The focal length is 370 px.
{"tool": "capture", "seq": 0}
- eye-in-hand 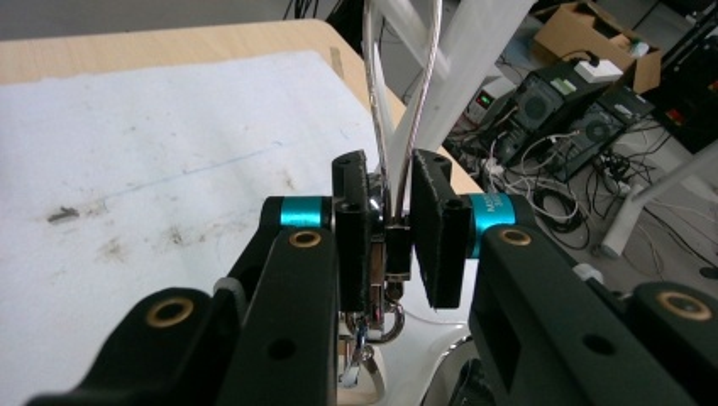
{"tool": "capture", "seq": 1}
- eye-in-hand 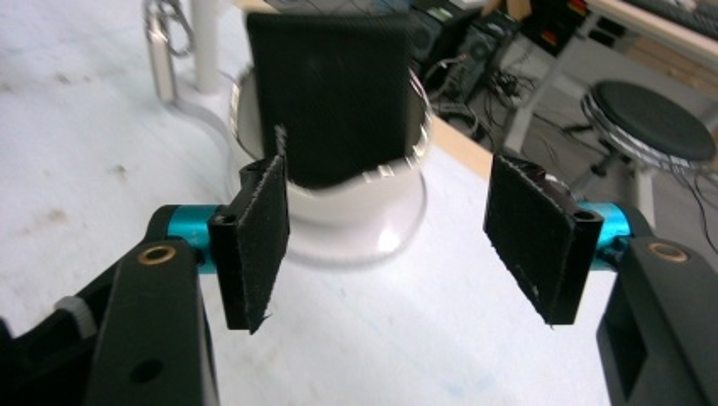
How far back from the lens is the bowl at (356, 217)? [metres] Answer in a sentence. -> Its depth is about 0.23 m.
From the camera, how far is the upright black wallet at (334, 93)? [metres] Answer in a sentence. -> The upright black wallet at (334, 93) sits about 0.22 m away.
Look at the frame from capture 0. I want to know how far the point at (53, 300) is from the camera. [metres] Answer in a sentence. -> The camera is 0.21 m from the point at (53, 300).
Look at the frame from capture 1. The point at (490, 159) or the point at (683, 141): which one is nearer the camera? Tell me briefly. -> The point at (490, 159), by the look of it.
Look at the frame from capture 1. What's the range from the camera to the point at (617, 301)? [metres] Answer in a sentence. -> It's roughly 0.08 m from the lens.
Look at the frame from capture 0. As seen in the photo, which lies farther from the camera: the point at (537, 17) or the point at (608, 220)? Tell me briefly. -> Looks like the point at (537, 17).
